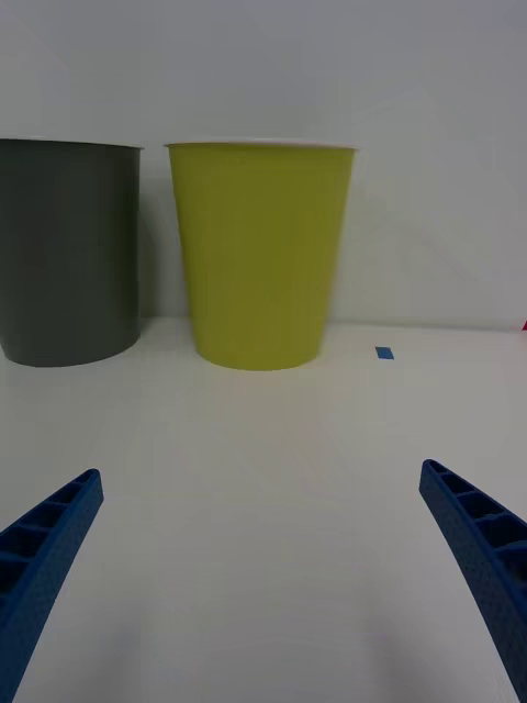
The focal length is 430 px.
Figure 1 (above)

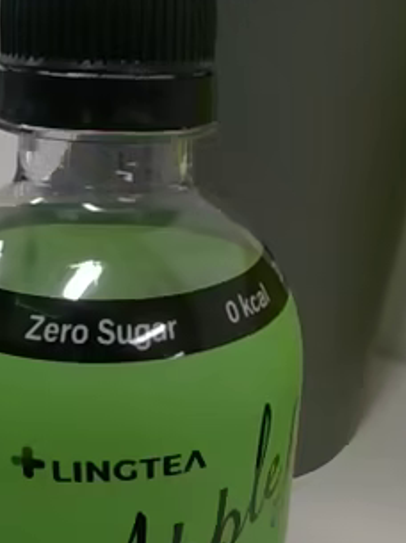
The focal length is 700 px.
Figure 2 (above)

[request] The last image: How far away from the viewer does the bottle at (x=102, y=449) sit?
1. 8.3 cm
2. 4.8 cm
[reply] 1.
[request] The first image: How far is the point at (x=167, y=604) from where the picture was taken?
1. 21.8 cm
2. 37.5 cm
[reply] 1.
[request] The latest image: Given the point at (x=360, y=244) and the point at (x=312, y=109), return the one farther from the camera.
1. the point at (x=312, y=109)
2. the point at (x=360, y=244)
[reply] 2.
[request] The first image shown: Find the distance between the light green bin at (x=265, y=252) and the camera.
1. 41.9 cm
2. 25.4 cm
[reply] 1.
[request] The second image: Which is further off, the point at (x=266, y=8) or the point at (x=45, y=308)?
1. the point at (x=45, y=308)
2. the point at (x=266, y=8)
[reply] 2.
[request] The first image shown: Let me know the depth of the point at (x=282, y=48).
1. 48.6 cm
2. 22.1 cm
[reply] 1.
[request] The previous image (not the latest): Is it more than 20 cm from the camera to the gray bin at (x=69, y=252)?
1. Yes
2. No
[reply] 1.
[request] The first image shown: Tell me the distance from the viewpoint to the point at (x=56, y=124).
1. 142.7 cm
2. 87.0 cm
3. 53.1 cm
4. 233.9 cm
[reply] 3.
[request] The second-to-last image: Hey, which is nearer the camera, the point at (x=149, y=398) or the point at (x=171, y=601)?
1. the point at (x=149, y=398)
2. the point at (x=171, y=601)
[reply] 2.
